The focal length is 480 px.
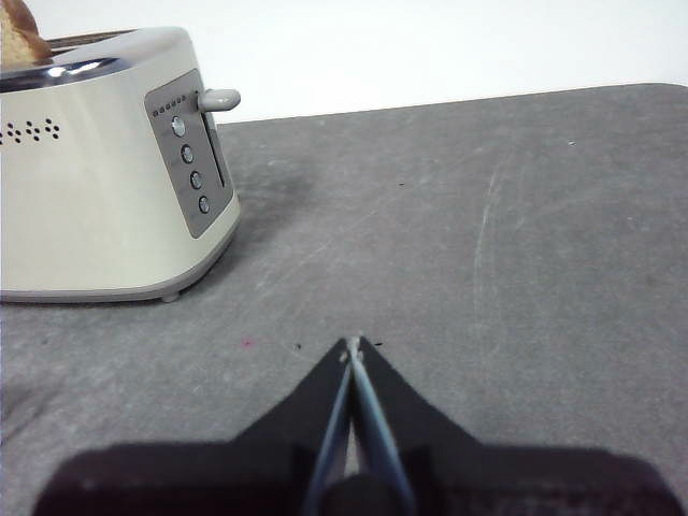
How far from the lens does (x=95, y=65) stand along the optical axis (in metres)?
0.292

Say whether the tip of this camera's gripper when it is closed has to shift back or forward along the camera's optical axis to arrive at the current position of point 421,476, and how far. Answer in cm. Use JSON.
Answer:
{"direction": "back", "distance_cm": 6.1}

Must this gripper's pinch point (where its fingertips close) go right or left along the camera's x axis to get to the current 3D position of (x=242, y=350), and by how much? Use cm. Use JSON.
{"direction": "left", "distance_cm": 7.5}

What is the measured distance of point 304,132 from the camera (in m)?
0.708

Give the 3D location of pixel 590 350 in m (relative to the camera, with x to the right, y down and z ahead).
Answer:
(0.139, 0.055, 0.284)

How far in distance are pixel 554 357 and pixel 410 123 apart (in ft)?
1.546

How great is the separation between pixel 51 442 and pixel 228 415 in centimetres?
10.3

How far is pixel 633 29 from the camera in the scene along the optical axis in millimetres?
657

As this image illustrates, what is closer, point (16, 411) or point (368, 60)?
point (16, 411)

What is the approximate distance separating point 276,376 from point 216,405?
1.51 inches

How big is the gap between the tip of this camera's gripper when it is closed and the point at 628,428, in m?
0.186

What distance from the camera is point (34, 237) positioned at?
0.347 m

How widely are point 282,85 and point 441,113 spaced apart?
9.91 inches

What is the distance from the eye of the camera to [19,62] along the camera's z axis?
1.021 feet

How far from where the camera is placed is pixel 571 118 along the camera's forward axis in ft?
1.998

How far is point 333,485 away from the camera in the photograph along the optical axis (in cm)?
9.0

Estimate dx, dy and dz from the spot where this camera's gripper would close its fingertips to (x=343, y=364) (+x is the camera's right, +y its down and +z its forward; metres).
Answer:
(-0.003, -0.005, -0.014)

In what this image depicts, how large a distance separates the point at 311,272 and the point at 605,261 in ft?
0.726

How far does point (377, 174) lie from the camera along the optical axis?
54.5cm

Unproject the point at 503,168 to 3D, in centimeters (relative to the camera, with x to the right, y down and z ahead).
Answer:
(16.0, -9.3, 51.4)

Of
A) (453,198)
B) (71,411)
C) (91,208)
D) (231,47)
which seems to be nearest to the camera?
(71,411)

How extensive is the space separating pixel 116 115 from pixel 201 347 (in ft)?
0.524

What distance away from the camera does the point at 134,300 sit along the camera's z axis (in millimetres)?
392

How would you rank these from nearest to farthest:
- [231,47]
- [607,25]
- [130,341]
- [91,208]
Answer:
[91,208] → [130,341] → [607,25] → [231,47]

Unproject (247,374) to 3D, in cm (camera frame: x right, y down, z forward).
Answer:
(-6.6, 7.5, 30.5)

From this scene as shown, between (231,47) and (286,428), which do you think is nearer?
(286,428)

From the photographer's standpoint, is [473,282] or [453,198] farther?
[453,198]
